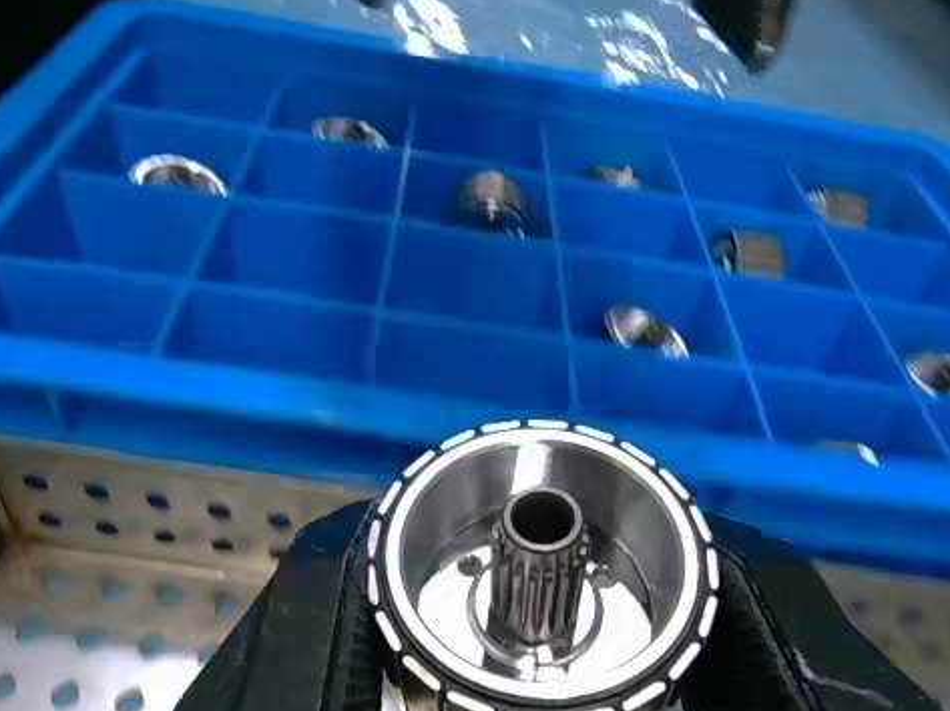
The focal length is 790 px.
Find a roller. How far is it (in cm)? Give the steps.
Pixel: (543, 603)
Opposite edges: (378, 605), (716, 605)
Span in the image = 716 − 378 = 338 px
Real span ≈ 3.2 cm
Depth = focal length × real span ÷ span in the image = 790 × 3.2 ÷ 338 = 7.5 cm
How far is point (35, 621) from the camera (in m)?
0.182
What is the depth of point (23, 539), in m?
0.194
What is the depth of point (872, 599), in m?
0.195
